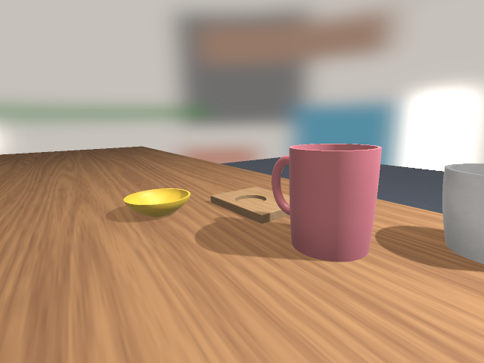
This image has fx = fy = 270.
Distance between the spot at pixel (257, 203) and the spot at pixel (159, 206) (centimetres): 12.4
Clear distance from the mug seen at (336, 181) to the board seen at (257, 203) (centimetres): 2.2
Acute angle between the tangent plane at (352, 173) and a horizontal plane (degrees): 89
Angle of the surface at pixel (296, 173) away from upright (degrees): 1
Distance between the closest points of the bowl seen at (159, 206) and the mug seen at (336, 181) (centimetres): 11.4
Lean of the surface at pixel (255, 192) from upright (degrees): 88
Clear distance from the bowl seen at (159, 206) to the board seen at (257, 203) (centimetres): 3.9
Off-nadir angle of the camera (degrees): 78
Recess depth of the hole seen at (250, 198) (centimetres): 0.5
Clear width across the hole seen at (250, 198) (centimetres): 4.4
